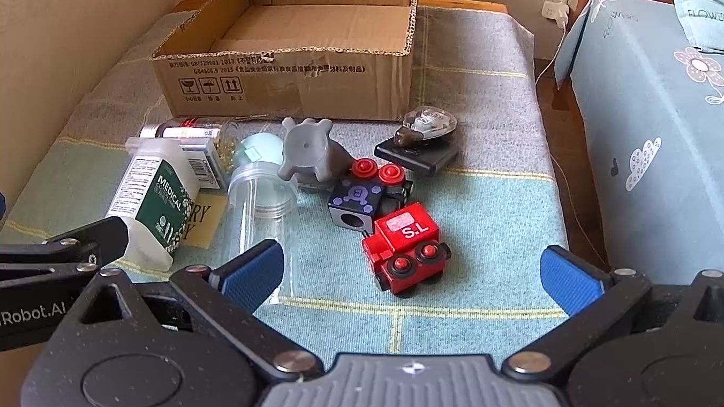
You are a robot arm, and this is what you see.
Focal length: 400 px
1. Toward which side of the frame must the white medical bottle be moved to get to the grey plastic toy? Say left or right.
right
2. Toward the red toy train: must the white medical bottle shift left or right in the frame?
right
3. Please state whether the red toy train is down or up from the grey plastic toy in the image frame.
down
